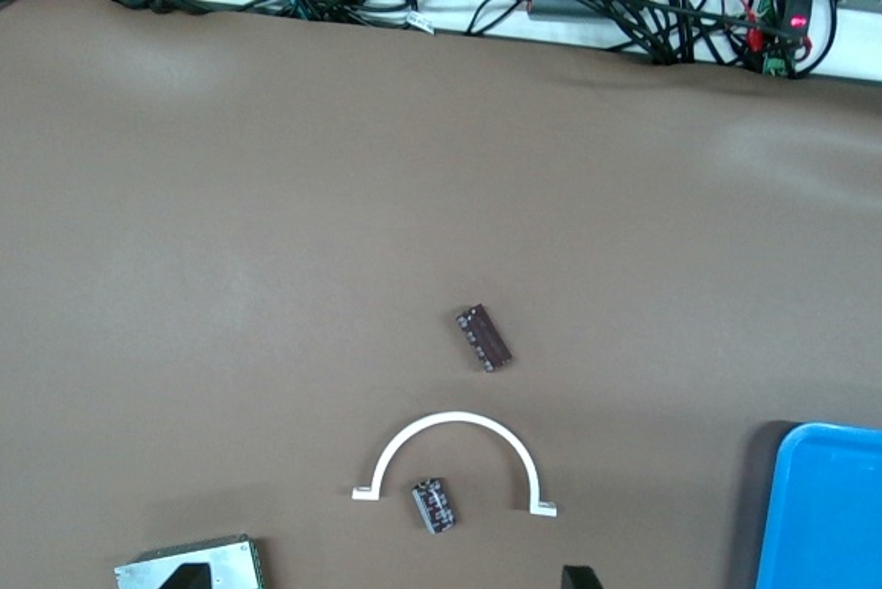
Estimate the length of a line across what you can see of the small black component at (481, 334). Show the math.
Actual span ~ 6.1 cm
Endpoints: (468, 311), (500, 366)
Apparent span = sqrt((500 - 468)**2 + (366 - 311)**2) = 64 px
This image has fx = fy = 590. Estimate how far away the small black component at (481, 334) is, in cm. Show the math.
Distance from the camera = focal length * actual span / apparent span = 590 * 6.1 / 64 = 56.2 cm
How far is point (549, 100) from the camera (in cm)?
58.5
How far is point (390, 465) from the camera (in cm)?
59.2
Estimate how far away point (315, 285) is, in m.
0.585
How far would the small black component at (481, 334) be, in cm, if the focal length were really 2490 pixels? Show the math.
Distance from the camera = focal length * actual span / apparent span = 2490 * 6.1 / 64 = 237.3 cm
